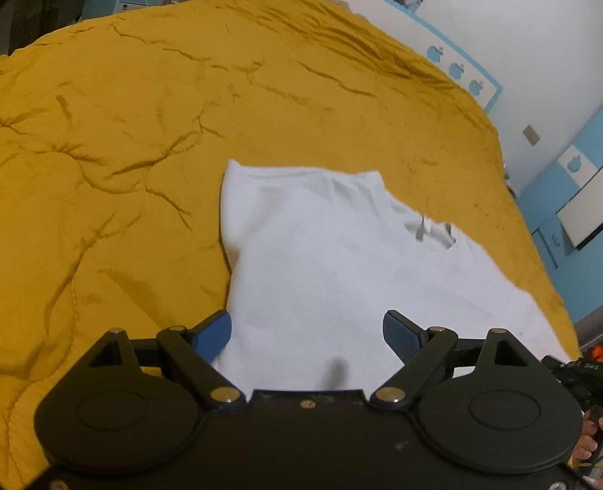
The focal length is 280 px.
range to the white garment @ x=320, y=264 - 226 millimetres
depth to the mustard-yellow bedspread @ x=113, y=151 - 190 millimetres
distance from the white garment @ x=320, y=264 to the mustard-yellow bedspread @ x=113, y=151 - 204 millimetres
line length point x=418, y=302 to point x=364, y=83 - 764 millimetres
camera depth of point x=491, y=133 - 1196 millimetres
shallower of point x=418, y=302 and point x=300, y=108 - point x=418, y=302
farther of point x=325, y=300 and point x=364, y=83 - point x=364, y=83
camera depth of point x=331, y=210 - 275 millimetres
